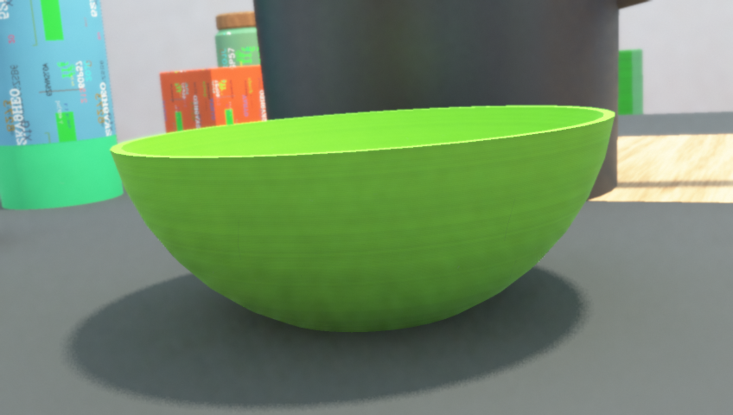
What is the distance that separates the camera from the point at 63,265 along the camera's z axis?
0.342 metres

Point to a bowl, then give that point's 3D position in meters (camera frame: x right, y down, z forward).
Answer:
(367,207), at (0.000, 0.000, 0.185)

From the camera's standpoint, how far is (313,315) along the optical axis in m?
0.216

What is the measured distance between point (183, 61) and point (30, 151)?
279.4cm

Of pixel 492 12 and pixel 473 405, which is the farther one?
pixel 492 12

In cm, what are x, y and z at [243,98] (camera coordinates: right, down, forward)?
(-10.1, -8.9, 67.4)

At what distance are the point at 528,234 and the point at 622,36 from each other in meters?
3.197

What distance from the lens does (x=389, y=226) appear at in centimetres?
18.8

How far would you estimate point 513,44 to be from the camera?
1.213 ft

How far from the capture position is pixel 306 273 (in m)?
0.199

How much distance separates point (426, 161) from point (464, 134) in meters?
0.132

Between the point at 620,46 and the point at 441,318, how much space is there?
3.181 meters

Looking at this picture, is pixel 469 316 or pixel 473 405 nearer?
pixel 473 405

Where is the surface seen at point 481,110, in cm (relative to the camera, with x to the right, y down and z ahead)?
(4.3, -3.6, 30.7)

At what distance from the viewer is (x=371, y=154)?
18.0 cm

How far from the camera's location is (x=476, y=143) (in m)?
0.184

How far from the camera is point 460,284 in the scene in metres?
0.209
